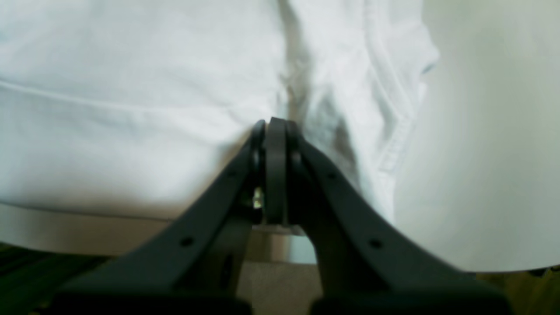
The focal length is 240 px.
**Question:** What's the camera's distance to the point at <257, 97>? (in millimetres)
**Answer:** 137 mm.

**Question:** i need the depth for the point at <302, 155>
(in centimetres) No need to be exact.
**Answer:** 9 cm.

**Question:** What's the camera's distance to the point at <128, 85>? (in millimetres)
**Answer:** 130 mm.

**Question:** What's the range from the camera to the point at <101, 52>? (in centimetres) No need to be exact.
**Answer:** 13 cm.

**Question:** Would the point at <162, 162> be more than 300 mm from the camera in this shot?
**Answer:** Nope.

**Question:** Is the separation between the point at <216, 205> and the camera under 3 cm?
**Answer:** Nope.

